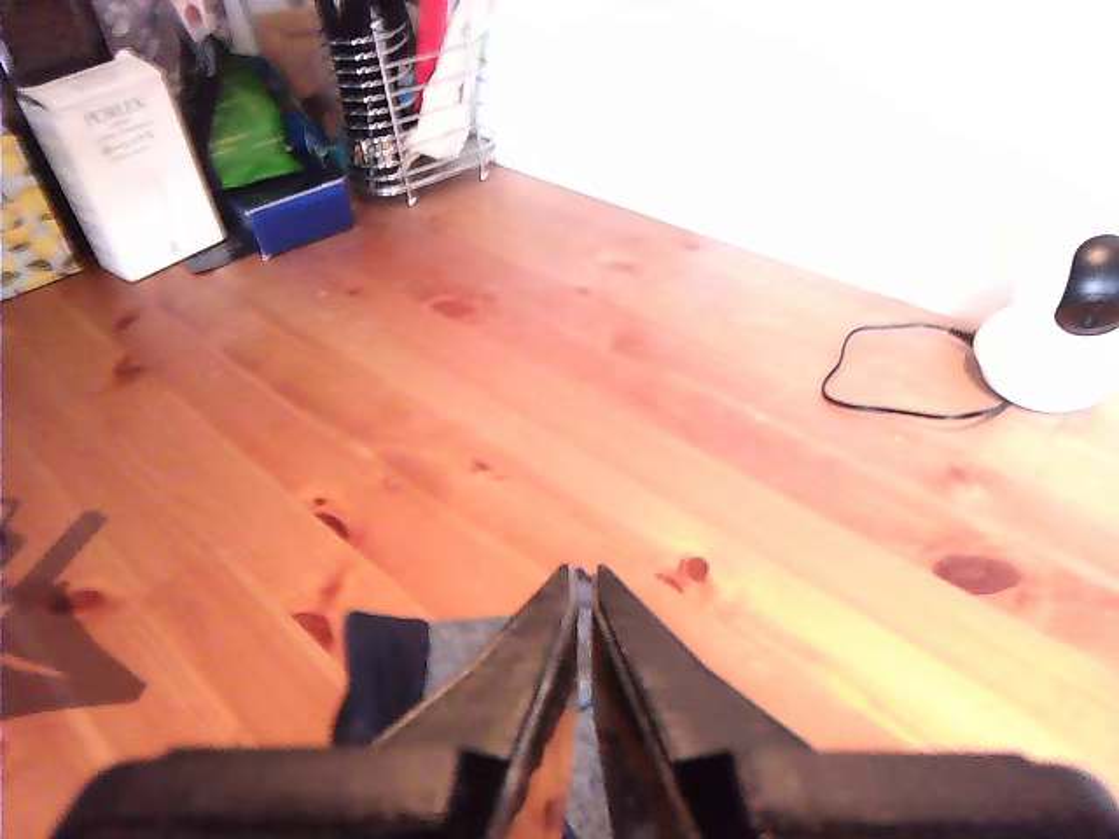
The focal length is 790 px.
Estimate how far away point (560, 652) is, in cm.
10.1
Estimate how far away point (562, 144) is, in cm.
77.0
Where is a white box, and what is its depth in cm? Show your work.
Pixel: (107, 123)
Edges: (66, 190), (185, 135)
Span in pixels = sqrt((185 - 66)**2 + (190 - 135)**2) = 131 px
Real span ~ 10.5 cm
Distance = focal length * real span / span in pixels = 790 * 10.5 / 131 = 63.3 cm
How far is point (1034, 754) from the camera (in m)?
0.330
